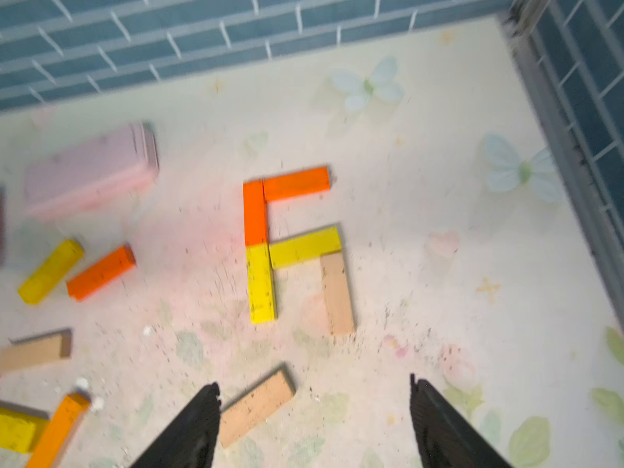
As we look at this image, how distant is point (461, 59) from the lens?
1.360 feet

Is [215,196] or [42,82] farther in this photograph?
[42,82]

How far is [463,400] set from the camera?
272 millimetres

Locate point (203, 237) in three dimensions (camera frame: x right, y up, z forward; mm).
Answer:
(-154, -5, 370)

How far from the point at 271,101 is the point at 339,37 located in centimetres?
16.4

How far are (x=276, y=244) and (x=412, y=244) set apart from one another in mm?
172

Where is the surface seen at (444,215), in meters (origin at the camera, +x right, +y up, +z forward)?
(0.168, 0.021, 0.339)

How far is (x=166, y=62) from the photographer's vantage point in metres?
0.478

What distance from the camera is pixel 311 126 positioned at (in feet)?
1.340

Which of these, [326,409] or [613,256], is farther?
[613,256]

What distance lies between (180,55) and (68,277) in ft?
1.259

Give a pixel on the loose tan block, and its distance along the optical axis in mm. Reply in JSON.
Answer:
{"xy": [255, 408], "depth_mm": 288}

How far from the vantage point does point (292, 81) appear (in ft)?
1.451

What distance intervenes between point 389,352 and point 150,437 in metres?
0.273

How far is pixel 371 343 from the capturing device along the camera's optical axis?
0.983 feet

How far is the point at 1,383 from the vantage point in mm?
336

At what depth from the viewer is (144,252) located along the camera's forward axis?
1.226 ft
